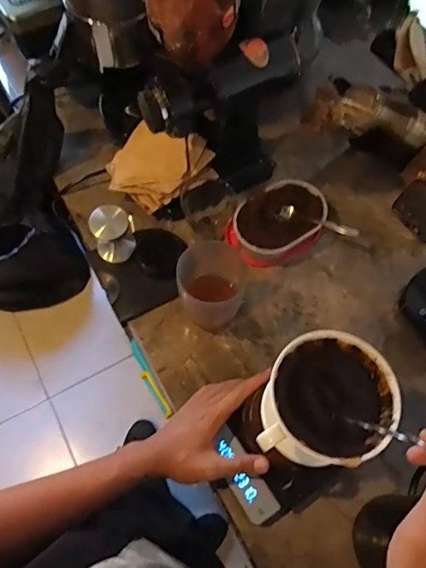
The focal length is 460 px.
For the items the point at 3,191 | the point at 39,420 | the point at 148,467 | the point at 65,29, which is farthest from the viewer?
the point at 39,420

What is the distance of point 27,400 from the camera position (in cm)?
149.9

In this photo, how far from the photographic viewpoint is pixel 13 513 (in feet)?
1.326

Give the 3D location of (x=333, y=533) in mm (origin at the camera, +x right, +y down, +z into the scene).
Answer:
(144, 297, 542)

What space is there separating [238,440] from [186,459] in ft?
0.256

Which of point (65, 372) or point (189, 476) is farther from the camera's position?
point (65, 372)

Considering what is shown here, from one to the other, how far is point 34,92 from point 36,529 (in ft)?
1.824

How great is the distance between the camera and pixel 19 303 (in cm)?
160.1

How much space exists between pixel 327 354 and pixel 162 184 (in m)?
0.379

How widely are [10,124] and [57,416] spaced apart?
3.559 feet

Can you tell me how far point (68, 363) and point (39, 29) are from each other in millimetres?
1111

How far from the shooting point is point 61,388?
4.953 ft

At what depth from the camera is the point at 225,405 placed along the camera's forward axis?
0.539 meters

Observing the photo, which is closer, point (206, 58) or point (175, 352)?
point (206, 58)

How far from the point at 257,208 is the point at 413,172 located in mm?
272

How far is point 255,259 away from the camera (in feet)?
2.269

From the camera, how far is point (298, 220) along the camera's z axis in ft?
2.285

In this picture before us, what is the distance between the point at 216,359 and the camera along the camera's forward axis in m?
0.628

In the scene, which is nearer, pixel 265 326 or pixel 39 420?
pixel 265 326

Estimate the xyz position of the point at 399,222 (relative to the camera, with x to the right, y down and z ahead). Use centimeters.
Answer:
(30.2, -9.9, 73.7)

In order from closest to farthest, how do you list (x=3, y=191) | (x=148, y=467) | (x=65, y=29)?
1. (x=148, y=467)
2. (x=65, y=29)
3. (x=3, y=191)

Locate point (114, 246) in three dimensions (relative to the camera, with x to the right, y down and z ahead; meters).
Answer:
(-0.143, -0.054, 0.663)

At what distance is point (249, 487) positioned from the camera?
1.775 ft
